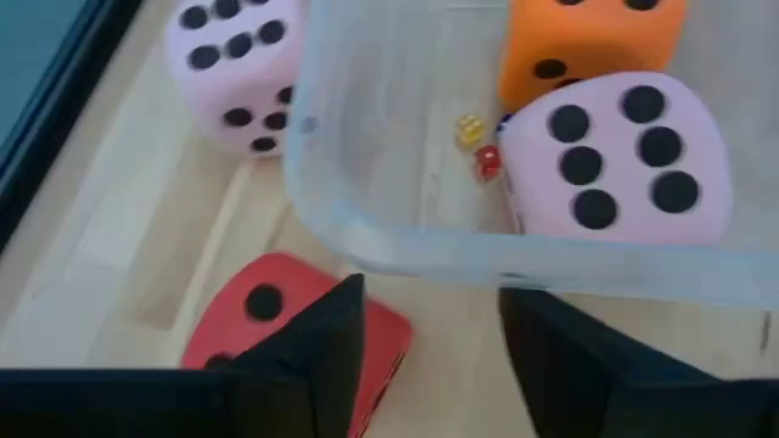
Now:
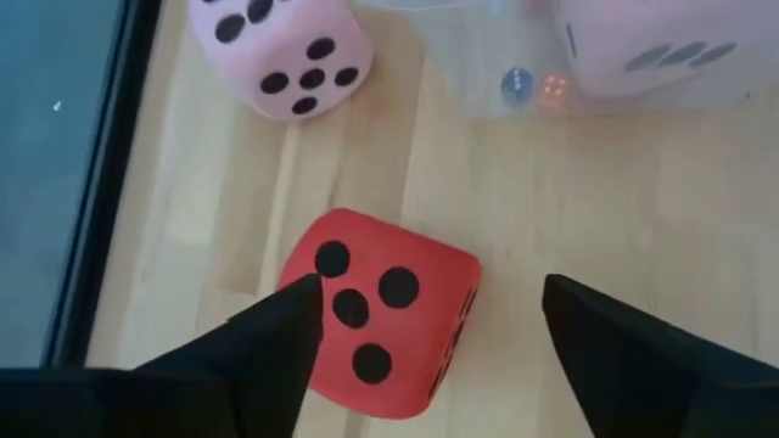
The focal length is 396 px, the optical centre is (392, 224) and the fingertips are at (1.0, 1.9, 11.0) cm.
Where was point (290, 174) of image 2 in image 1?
[233, 210]
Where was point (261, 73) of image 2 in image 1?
[226, 106]
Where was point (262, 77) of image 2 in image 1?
[226, 110]
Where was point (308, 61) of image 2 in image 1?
[276, 104]
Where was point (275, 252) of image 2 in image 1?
[200, 289]
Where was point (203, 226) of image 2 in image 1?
[125, 248]
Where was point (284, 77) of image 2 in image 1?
[248, 114]
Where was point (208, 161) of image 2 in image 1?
[147, 180]
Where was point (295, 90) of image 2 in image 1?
[257, 128]
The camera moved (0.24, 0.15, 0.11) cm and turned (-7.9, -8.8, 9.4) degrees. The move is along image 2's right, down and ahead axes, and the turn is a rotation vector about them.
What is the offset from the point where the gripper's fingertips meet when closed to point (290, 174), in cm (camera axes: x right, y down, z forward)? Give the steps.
Same point in image 1: (233, 210)
Lens distortion: small
With the camera's turn undone = (233, 210) rotated by (7.9, 8.8, -9.4) degrees = (294, 177)
Disparity in x = 294 - 290 = 4 px, too small to triangulate
Estimated depth ~ 26.2 cm
Right of the camera = (x - centre x) * depth / focal length = (290 - 392) * 26.2 / 396 = -6.7 cm
Down from the camera = (y - centre y) * depth / focal length = (174 - 224) * 26.2 / 396 = -3.3 cm
Offset = (right, down, depth) - fingertips = (-6.7, -3.3, 26.2) - (1.0, 1.9, 11.0) = (-7.7, -5.2, 15.2) cm
Between the fingers? no
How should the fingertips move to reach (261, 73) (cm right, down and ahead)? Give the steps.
Same point in image 1: (226, 106)
Lens distortion: small
With the camera's turn undone = (226, 106) rotated by (7.9, 8.8, -9.4) degrees = (267, 76)
Disparity in x = 267 - 261 = 6 px, too small to triangulate
Estimated depth ~ 20.7 cm
Right of the camera = (x - centre x) * depth / focal length = (261 - 392) * 20.7 / 396 = -6.8 cm
Down from the camera = (y - centre y) * depth / focal length = (73 - 224) * 20.7 / 396 = -7.9 cm
Offset = (right, down, depth) - fingertips = (-6.8, -7.9, 20.7) - (1.0, 1.9, 11.0) = (-7.8, -9.8, 9.7) cm
Between the fingers? no
